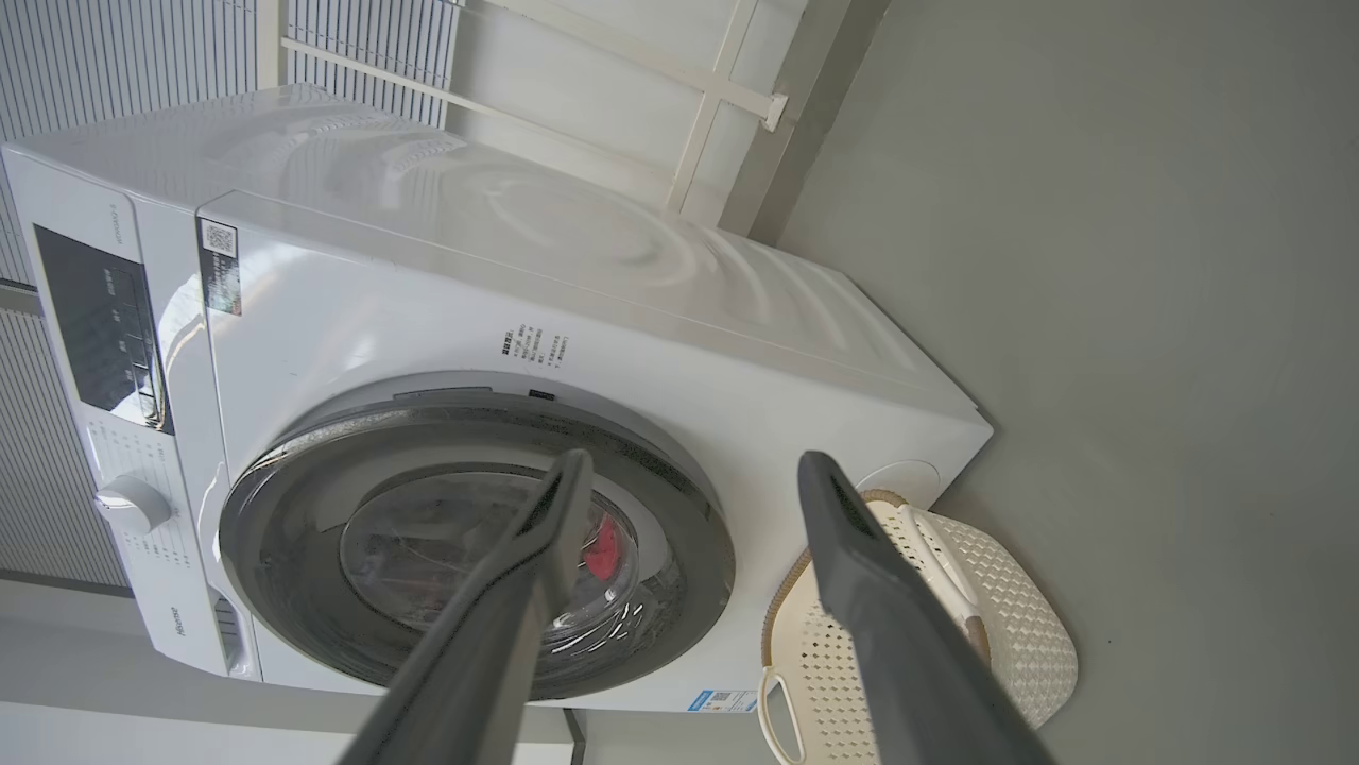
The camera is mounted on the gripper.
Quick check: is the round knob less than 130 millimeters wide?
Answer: Yep.
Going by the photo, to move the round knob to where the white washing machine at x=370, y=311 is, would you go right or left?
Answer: Right.
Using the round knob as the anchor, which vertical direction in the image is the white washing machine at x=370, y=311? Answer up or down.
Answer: Up.
